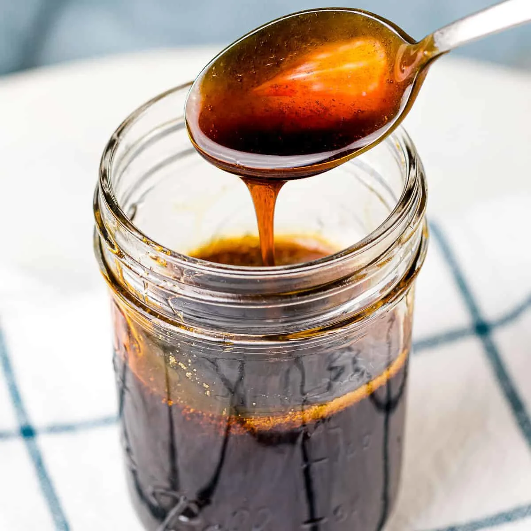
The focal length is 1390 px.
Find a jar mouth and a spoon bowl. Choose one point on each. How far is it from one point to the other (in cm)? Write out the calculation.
Jar mouth: at (254, 273), depth ≈ 28.6 cm
Spoon bowl: at (303, 93), depth ≈ 31.0 cm
Offset across the image ≈ 4.1 cm
Depth offset = 31.0 − 28.6 = 2.4 cm
Distance = √(offset across the image² + depth offset²) = √(4.1² + 2.4²) = 4.8 cm
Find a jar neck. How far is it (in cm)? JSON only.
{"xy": [255, 288], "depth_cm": 28.9}
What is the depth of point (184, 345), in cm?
30.8
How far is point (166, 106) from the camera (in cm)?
33.8
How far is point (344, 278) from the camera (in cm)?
29.4
